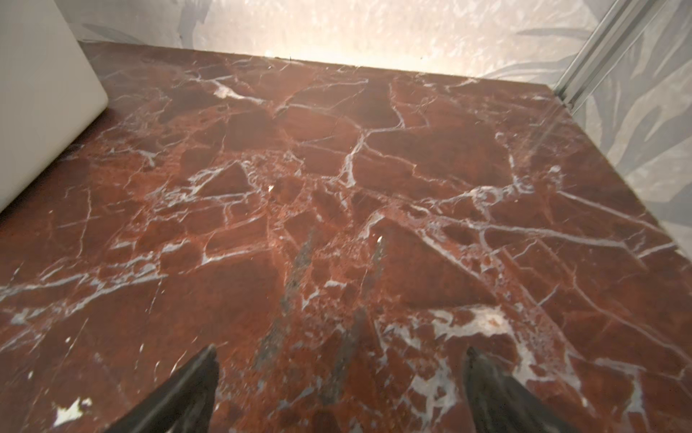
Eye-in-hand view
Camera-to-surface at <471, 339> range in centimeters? 15.1 centimeters.
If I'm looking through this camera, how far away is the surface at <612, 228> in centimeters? 20.7 centimeters.
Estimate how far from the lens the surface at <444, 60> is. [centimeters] 38.0 centimeters.
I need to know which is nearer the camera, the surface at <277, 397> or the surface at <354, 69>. The surface at <277, 397>.
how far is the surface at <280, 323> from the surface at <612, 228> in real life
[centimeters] 28.0 centimeters.
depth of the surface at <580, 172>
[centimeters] 24.6 centimeters.
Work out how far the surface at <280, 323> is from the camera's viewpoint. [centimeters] 15.1 centimeters.
